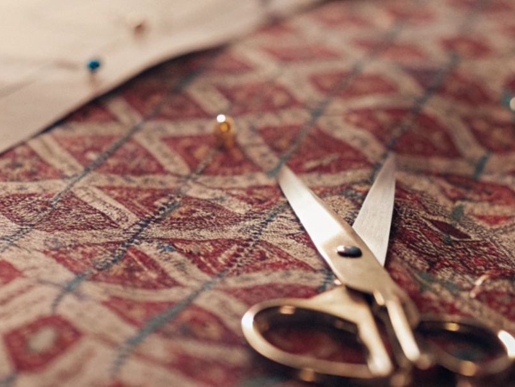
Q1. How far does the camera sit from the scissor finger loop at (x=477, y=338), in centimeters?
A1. approximately 23.7 cm

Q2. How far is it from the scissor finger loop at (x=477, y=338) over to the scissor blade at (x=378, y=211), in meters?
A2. approximately 0.052 m

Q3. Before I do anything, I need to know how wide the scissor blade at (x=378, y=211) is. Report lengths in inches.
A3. approximately 0.3 in

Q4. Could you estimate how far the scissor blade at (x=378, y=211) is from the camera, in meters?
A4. approximately 0.280 m

